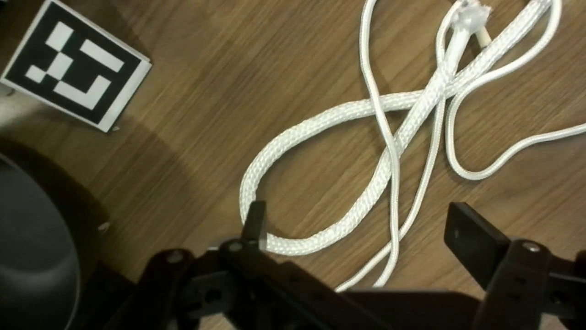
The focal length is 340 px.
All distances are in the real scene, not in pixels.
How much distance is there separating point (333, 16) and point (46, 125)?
0.794 feet

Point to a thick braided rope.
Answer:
(316, 126)

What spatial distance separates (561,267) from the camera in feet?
0.368

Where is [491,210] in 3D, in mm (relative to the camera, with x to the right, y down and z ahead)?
(176, 39, 301)

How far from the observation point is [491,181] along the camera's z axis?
0.296 m

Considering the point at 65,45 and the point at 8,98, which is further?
the point at 8,98

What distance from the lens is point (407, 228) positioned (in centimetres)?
29.8

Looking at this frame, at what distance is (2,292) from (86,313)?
0.065 meters

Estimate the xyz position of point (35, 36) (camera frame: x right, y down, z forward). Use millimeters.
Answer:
(-166, -84, 216)

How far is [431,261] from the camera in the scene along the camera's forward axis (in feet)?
1.015

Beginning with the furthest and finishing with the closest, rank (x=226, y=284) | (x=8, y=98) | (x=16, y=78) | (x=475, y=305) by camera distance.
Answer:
1. (x=8, y=98)
2. (x=16, y=78)
3. (x=226, y=284)
4. (x=475, y=305)

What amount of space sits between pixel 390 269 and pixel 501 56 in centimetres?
20.0

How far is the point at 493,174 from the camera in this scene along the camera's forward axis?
0.966 feet

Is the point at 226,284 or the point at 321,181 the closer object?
the point at 226,284

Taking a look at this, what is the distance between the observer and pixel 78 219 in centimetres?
25.6

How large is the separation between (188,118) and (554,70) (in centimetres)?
30.3

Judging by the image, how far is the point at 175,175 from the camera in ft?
0.926

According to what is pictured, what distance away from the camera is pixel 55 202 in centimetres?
23.8

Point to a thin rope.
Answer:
(395, 182)
